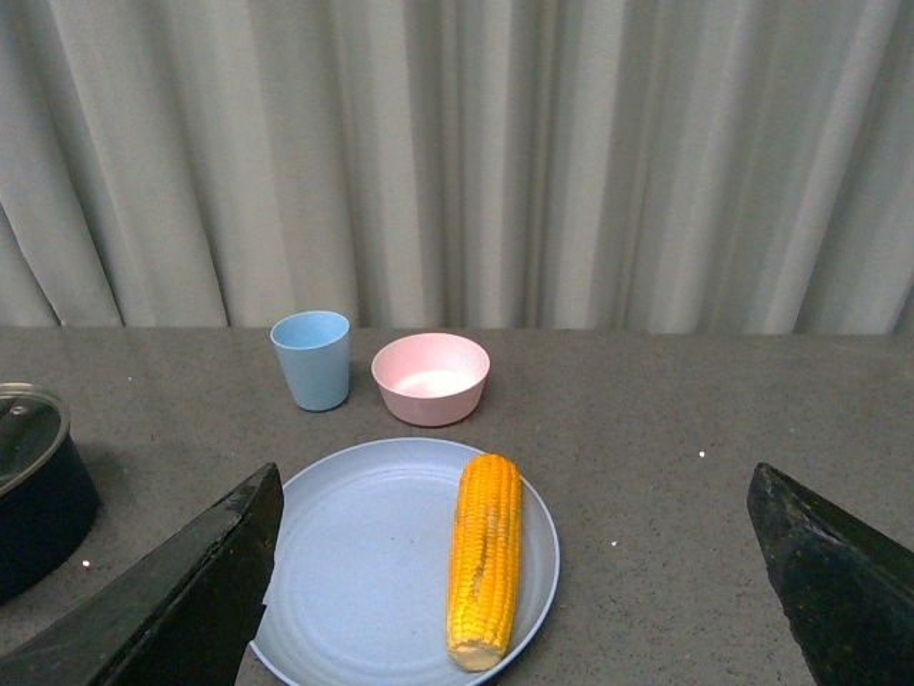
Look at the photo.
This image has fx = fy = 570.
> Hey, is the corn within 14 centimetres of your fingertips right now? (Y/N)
N
